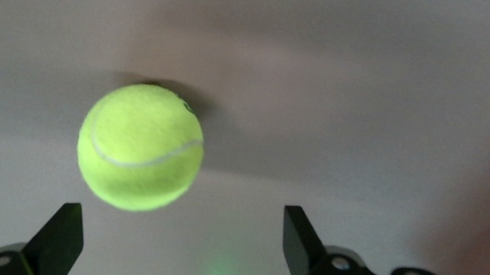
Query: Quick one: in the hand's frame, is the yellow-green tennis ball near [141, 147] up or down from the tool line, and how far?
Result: Up by 3.6cm.
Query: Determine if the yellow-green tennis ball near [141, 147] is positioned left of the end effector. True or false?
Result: True.
